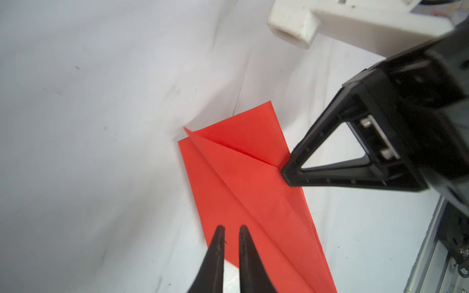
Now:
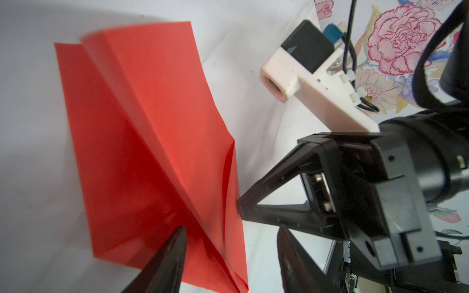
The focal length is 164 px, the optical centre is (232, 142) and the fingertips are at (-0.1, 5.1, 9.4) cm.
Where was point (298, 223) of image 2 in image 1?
[352, 179]
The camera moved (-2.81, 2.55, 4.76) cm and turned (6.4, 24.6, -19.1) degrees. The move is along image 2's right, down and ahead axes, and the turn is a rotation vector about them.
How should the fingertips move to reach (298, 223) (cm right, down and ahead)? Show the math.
Match in image 1: (352, 179)
Lens distortion: small
Corrected for the turn = (352, 179) rotated by (-6.4, -24.6, 19.1) degrees = (251, 213)
Disparity in x = 251 - 298 = -47 px
Pixels from centre = 251 - 232 = 19 px
Depth = (focal length * move right - pixels from centre * move ahead) / disparity = (164 * (-2.81) - 19 * 4.76) / (-47) = (-460.84 - 90.44) / (-47) = -551.28 / (-47) = 11.7 cm
Right of the camera ≈ 4.7 cm
Down from the camera ≈ 5.4 cm
From the fingertips = (right, down, depth) - fingertips = (4.7, 5.4, 11.7) - (-0.1, 5.1, 9.4) = (4.8, 0.3, 2.3) cm
If I closed now, would that point be between the fingertips? no
